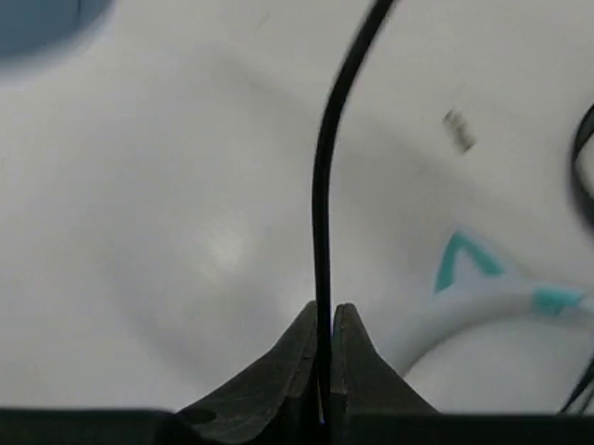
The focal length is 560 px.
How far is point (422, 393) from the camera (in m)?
0.30
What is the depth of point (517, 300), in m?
0.29
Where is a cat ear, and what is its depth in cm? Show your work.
Position in the image: (467, 259)
Endpoints: (465, 232), (475, 278)
Apparent size = √((475 − 465)² + (278 − 232)²) = 47 px
Physical size ≈ 2.6 cm
Distance from the camera = focal length × physical size / apparent size = 560 × 2.6 / 47 = 31.0 cm
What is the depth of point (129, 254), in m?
0.36
